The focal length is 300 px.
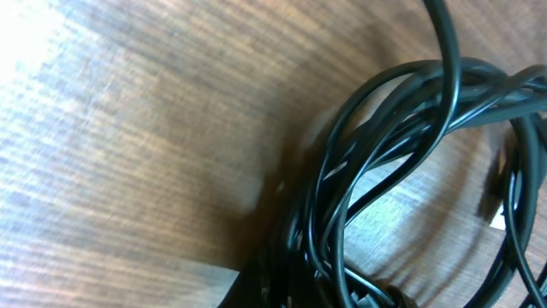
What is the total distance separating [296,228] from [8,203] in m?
0.071

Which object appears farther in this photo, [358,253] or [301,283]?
[358,253]

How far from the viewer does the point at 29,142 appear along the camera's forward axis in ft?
0.222

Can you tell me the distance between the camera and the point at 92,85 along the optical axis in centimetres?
6.9

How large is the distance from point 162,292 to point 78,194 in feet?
0.125

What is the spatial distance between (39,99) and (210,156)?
0.040 metres

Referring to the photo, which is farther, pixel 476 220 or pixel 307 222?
pixel 476 220

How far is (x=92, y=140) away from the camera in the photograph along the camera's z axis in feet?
0.236

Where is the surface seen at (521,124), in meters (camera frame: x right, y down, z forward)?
(0.090, -0.011, 0.106)

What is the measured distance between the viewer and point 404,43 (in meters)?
0.093

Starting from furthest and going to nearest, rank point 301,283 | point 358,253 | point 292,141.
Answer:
point 358,253 > point 292,141 > point 301,283

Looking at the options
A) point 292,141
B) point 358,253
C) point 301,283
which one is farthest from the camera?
point 358,253

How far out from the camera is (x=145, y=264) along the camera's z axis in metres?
0.085

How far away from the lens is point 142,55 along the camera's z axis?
0.071 meters

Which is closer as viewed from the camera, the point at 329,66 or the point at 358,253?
the point at 329,66

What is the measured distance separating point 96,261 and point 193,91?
5.3cm

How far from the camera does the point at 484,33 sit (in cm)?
10.2

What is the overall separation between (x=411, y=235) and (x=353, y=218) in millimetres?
36

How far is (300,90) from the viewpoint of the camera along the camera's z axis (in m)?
0.086

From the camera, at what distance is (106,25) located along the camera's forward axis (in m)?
0.066

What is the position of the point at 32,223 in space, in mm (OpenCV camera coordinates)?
(-58, 17, 72)

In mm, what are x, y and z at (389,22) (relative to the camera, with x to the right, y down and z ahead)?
(35, -39, 89)
